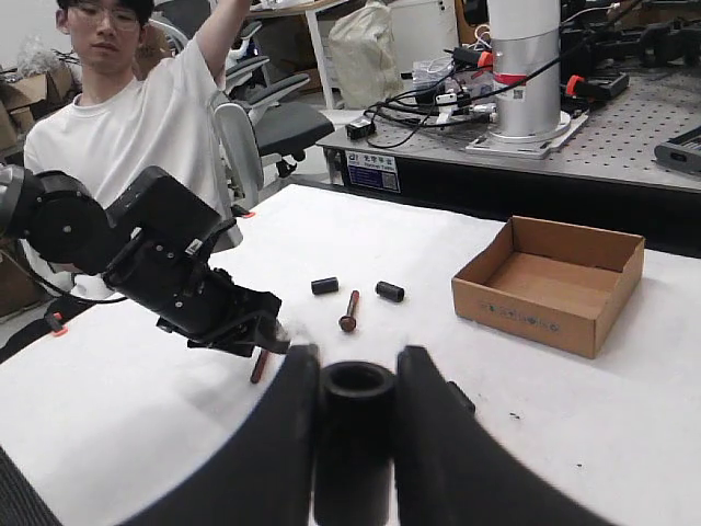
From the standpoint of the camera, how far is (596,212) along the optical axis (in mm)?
705

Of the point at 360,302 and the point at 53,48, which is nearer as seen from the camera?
the point at 360,302

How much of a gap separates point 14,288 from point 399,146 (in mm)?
2011

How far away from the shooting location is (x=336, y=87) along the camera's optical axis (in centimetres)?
350.5

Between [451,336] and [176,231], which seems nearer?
[176,231]

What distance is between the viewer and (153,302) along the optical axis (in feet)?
1.514

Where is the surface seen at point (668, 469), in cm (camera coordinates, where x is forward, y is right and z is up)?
(40.4, 23.3, -17.3)

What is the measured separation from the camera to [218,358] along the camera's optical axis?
24.43 inches

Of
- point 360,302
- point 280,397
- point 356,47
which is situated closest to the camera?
point 280,397

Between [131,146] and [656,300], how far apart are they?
3.007 feet

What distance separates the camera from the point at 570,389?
48.4 cm

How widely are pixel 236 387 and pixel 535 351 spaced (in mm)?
311

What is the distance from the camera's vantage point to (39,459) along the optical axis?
543 millimetres

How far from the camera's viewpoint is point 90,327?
73.4cm

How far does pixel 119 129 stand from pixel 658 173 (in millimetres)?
920

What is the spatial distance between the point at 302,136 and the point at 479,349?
169.5 centimetres

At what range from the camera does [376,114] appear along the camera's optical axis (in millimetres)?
1040

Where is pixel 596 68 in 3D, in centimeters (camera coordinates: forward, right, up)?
(101.4, 44.7, 32.1)

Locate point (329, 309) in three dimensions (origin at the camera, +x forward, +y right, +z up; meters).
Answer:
(0.654, -0.036, -0.086)

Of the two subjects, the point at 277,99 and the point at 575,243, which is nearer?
the point at 575,243

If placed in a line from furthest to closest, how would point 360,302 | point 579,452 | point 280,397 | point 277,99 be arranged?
point 277,99 → point 360,302 → point 579,452 → point 280,397

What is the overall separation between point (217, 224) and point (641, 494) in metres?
0.395

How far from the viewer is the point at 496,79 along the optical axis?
79.4 centimetres
